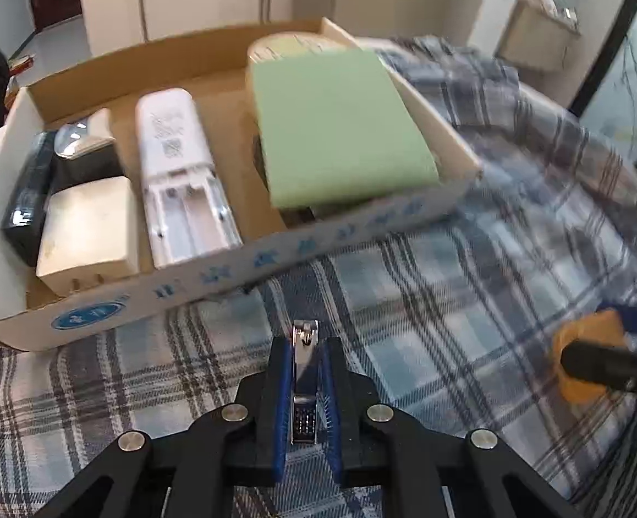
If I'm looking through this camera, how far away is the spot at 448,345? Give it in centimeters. About 14.5 centimeters.
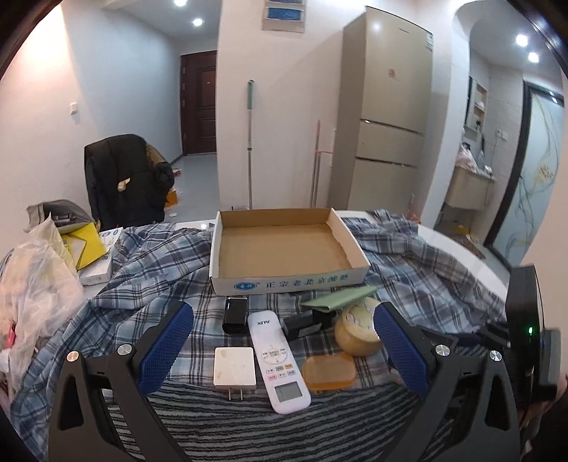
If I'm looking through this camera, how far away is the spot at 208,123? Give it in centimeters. About 358.8 centimeters.
